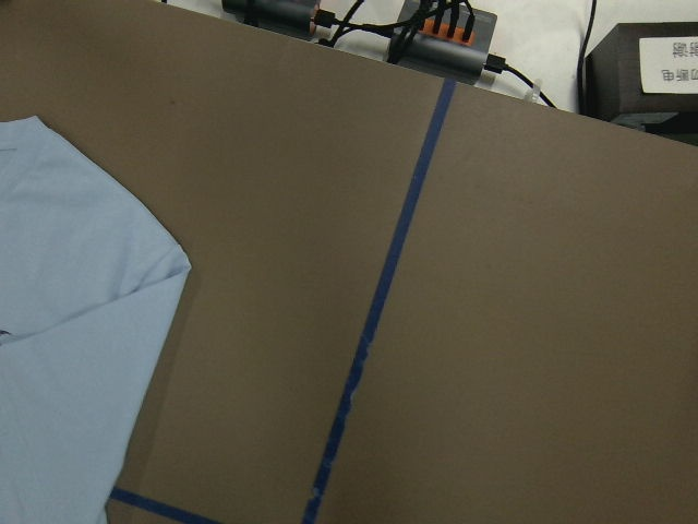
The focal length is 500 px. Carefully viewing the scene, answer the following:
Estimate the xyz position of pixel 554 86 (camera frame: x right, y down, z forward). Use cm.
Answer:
(20.5, -17.4, 50.6)

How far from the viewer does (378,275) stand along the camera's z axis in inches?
16.02

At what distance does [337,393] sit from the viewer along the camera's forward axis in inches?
15.91

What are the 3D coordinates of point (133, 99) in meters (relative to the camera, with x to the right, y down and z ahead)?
(-0.183, -0.135, 0.425)

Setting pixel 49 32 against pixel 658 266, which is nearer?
pixel 658 266

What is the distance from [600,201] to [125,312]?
0.39 m

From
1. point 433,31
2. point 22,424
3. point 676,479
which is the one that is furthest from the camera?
point 433,31

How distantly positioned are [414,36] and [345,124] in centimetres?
14.2

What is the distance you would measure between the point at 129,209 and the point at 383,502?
0.32 m

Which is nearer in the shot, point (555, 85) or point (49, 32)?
point (49, 32)

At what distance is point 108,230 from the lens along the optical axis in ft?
1.38

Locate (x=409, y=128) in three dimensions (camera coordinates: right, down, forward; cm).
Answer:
(4.8, -10.8, 41.2)

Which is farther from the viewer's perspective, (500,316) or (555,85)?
(555,85)

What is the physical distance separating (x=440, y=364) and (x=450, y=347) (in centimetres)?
1.6

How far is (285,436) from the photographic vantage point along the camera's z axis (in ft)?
1.33

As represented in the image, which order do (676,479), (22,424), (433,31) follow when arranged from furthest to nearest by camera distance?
1. (433,31)
2. (22,424)
3. (676,479)

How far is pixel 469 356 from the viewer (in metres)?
0.40

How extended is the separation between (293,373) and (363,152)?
18.9 centimetres

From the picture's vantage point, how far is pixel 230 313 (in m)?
0.41

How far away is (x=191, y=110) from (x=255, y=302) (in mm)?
169

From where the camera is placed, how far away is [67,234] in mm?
422

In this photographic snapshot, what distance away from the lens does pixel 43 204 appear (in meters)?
0.42

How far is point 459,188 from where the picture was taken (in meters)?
0.41
